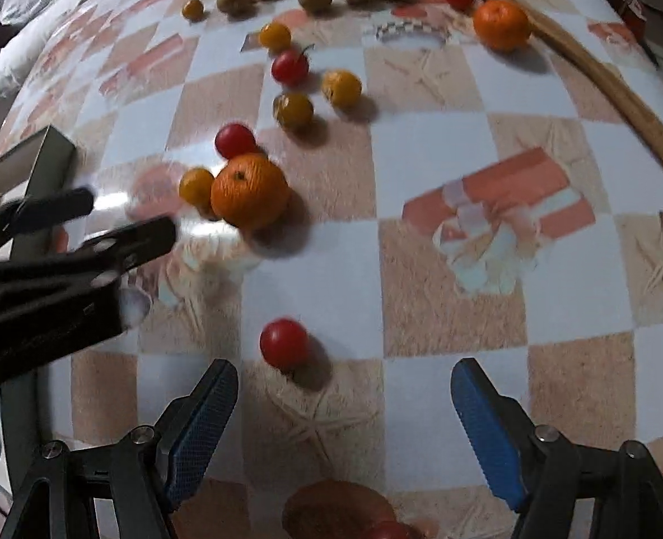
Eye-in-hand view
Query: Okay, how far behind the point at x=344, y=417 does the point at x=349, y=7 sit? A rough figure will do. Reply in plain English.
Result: About 3 in.
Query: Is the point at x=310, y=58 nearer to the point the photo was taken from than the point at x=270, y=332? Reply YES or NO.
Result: NO
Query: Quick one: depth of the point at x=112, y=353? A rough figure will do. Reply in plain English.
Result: Roughly 7 in from the viewpoint.
